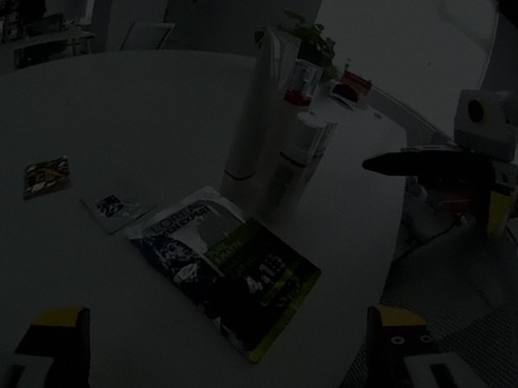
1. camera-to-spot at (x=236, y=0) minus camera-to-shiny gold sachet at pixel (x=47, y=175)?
by 2025 millimeters
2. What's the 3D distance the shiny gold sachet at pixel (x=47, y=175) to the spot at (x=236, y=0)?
Somewhere around 3121 millimeters.
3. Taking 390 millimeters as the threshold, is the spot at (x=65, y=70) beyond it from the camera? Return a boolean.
True
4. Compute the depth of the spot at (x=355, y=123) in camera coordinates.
Estimated at 849 millimeters.
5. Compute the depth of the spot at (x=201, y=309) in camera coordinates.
The camera is 166 millimeters from the spot at (x=201, y=309).
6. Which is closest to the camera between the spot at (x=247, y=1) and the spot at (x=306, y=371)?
The spot at (x=306, y=371) is closest.
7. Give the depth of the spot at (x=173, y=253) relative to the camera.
Around 193 millimeters.
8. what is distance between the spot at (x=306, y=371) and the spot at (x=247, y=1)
Around 3194 millimeters, point to point.
